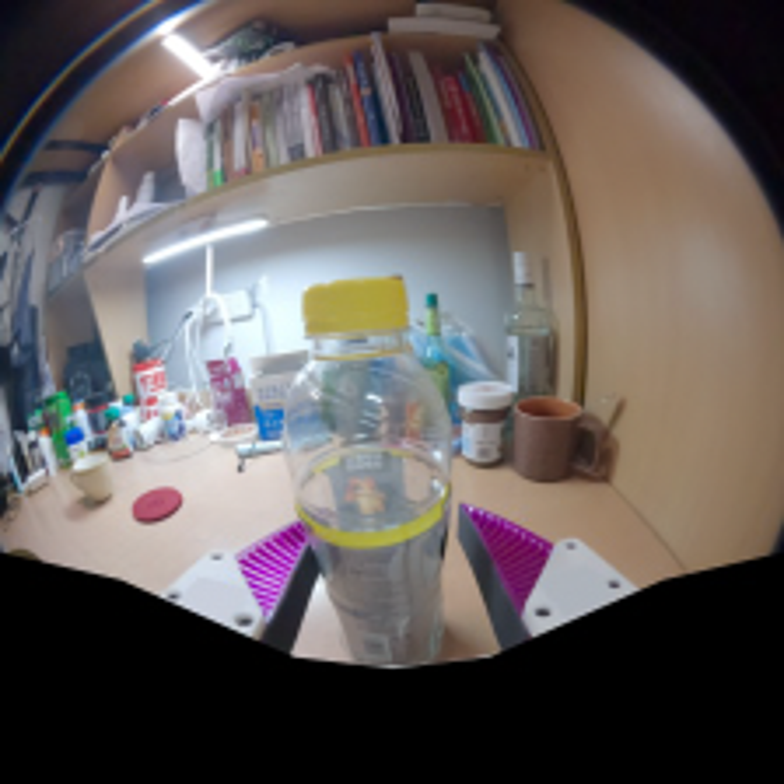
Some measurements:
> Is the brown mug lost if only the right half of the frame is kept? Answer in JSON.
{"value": "no"}
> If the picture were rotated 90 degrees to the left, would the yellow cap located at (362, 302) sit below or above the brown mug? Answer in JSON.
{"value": "below"}
